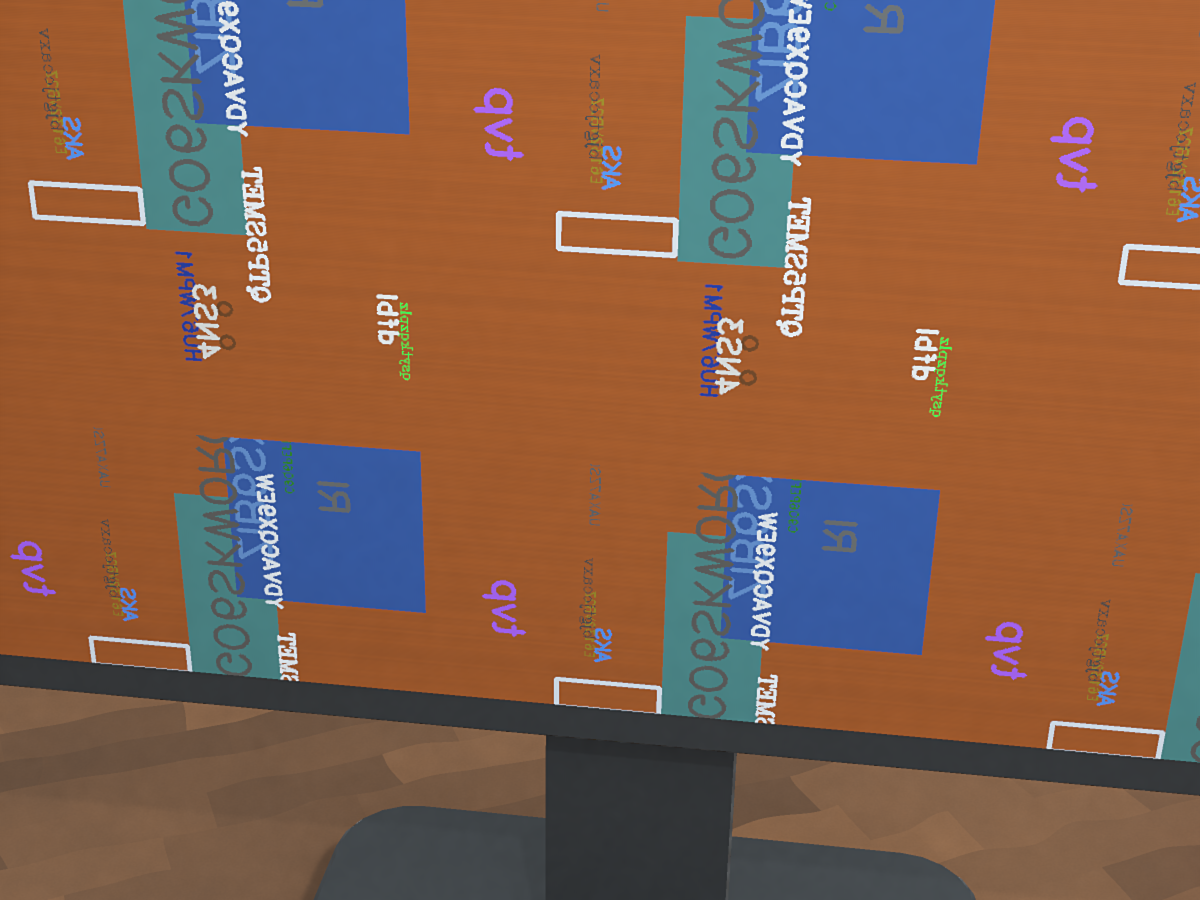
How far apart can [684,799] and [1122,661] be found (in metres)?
0.133

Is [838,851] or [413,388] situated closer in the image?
[413,388]

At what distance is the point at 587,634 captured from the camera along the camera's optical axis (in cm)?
48.6

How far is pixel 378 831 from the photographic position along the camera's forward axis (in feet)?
2.025

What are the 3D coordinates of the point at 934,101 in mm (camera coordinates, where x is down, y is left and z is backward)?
(-81, -78, -409)

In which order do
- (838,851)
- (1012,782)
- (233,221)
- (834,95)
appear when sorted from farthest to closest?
1. (1012,782)
2. (838,851)
3. (233,221)
4. (834,95)

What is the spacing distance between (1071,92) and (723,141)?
0.264ft

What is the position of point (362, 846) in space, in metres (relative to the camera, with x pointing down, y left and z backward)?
(0.137, 0.082, -0.610)

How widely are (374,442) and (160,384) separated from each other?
0.059m

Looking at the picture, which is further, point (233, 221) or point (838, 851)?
point (838, 851)

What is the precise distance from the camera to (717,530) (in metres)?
0.466

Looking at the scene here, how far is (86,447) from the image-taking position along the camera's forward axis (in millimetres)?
481

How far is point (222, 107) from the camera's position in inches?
17.06

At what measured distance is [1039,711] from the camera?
0.477 metres

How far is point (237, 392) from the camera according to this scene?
0.467 m

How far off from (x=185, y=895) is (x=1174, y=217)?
39.2 cm

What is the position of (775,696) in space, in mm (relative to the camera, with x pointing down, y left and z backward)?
(68, -48, -486)

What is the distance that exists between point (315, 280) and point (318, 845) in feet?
0.837

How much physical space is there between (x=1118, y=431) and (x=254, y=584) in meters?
0.236

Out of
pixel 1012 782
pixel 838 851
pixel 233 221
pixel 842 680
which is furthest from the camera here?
pixel 1012 782

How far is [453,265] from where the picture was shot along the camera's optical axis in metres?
0.443

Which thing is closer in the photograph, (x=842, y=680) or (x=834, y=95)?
(x=834, y=95)

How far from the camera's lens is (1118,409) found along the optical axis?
17.16 inches
